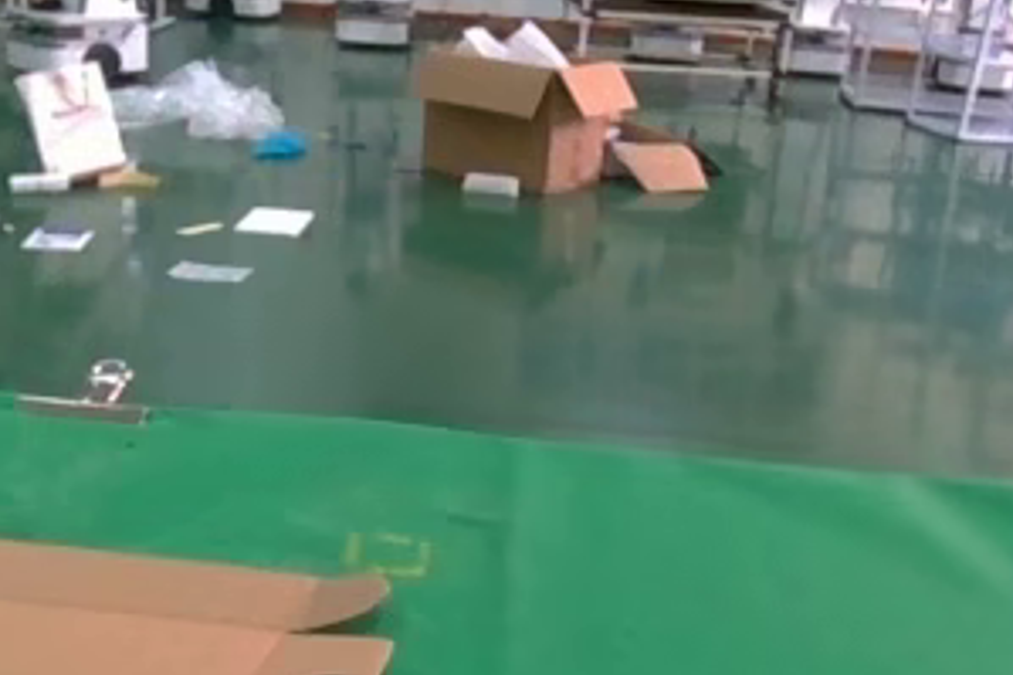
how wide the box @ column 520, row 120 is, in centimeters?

35.0 cm

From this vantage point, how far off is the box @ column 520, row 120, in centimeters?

400.8 cm

